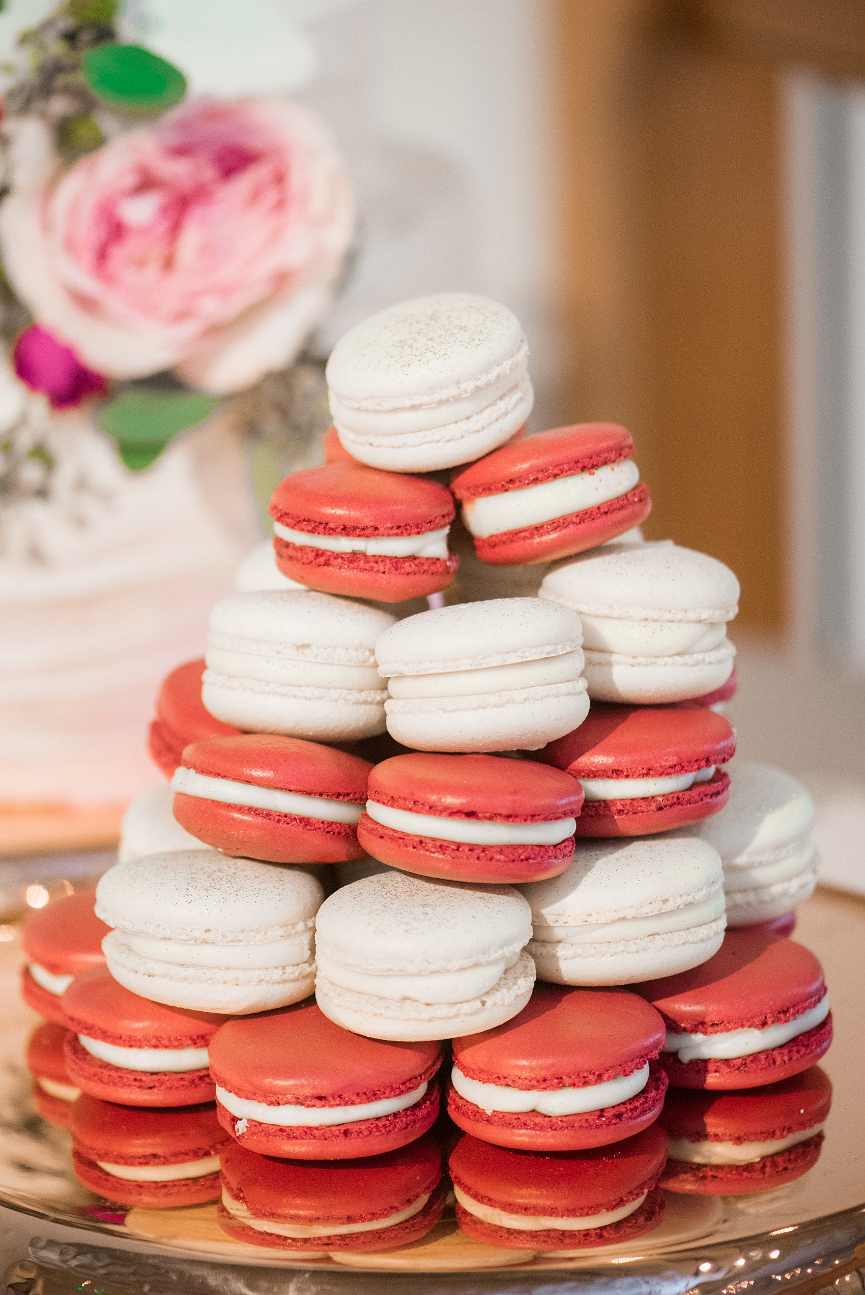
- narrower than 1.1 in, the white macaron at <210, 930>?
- nope
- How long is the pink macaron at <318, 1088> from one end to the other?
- 1.8 in
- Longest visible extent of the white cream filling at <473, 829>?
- 1.6 in
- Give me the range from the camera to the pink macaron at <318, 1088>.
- 15.9 in
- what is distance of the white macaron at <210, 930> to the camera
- 16.7 in
